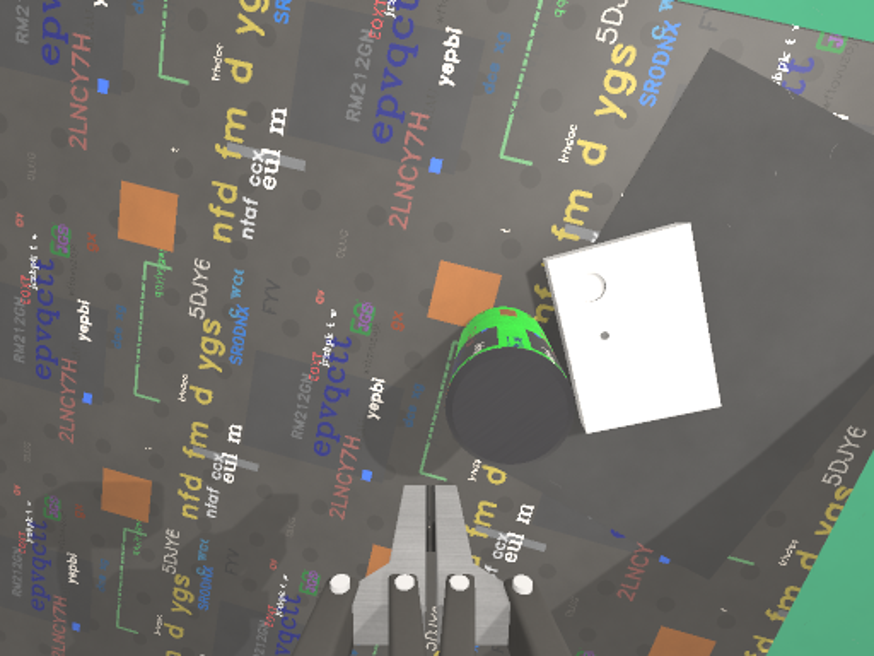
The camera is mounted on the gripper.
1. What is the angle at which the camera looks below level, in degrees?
76°
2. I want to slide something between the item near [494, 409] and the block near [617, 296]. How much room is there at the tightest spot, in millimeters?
12 mm
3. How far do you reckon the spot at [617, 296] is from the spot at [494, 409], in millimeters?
136 mm
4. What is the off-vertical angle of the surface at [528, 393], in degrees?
90°
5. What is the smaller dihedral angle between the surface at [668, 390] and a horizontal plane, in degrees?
0°
